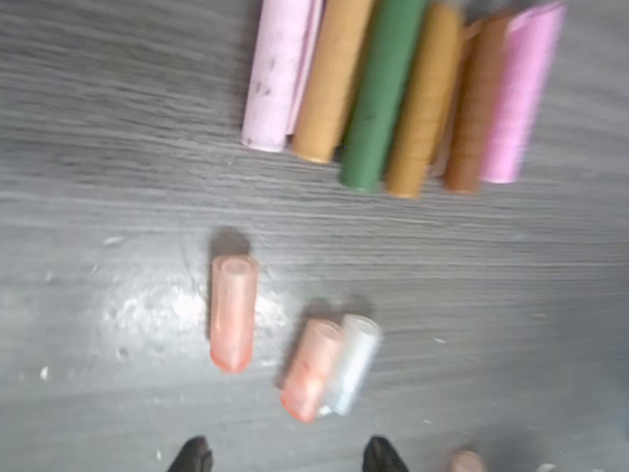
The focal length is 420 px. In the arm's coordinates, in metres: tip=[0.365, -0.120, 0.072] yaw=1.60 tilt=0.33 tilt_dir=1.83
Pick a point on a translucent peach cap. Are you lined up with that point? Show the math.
Translucent peach cap: at (236, 269)
Spot straight below the gripper: (227, 321)
Gap right in the image ≈ 0.005 m
Gap up in the image ≈ 0.016 m
Image right, in the arm's axes = (cos(yaw), sin(yaw)) = (cos(1.60), sin(1.60)) = (-0.029, 1.000)
Image up, in the arm's axes = (-sin(yaw), cos(yaw)) = (-1.000, -0.029)
Move = gap right × image right + gap up × image up = 0.005 × (-0.029, 1.000) + 0.016 × (-1.000, -0.029) = (-0.016, 0.005) m
Target = tip + move = (0.365, -0.120) + (-0.016, 0.005) = (0.349, -0.115) m
Length of the move = √((-0.016)² + 0.005²) = 0.017 m
Lined up (within 0.02 m)? 0.017 < 0.02, so yes
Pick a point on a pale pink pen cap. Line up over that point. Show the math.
Pale pink pen cap: at (532, 35)
Spot straight below the gripper: (227, 321)
Gap right in the image ≈ 0.108 m
Gap up in the image ≈ 0.083 m
Image right, in the arm's axes = (cos(yaw), sin(yaw)) = (cos(1.60), sin(1.60)) = (-0.029, 1.000)
Image up, in the arm's axes = (-sin(yaw), cos(yaw)) = (-1.000, -0.029)
Move = gap right × image right + gap up × image up = 0.108 × (-0.029, 1.000) + 0.083 × (-1.000, -0.029) = (-0.086, 0.106) m
Target = tip + move = (0.365, -0.120) + (-0.086, 0.106) = (0.279, -0.014) m
Length of the move = √((-0.086)² + 0.106²) = 0.136 m
Lined up to begin with (within 0.02 m)? 0.136 ≥ 0.02, so no
